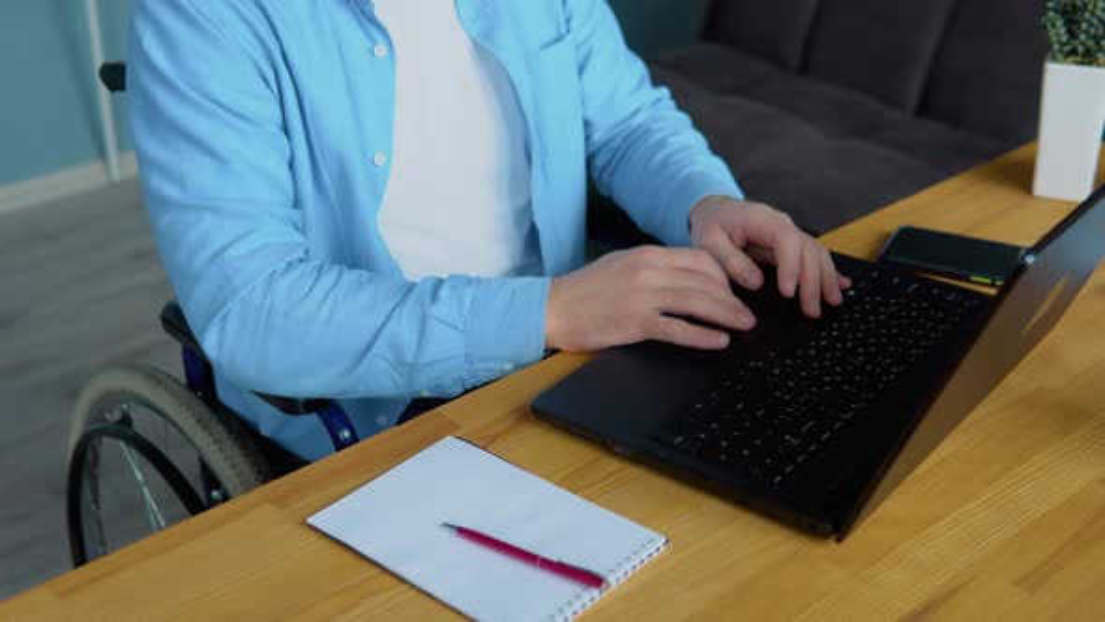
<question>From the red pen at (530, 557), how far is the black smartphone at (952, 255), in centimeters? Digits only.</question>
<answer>69.4</answer>
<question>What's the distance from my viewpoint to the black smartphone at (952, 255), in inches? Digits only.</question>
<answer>81.0</answer>
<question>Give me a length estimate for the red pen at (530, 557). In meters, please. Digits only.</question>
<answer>0.135</answer>
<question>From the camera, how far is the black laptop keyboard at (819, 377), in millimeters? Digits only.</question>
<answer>1776</answer>
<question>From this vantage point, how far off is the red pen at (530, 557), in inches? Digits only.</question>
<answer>61.9</answer>
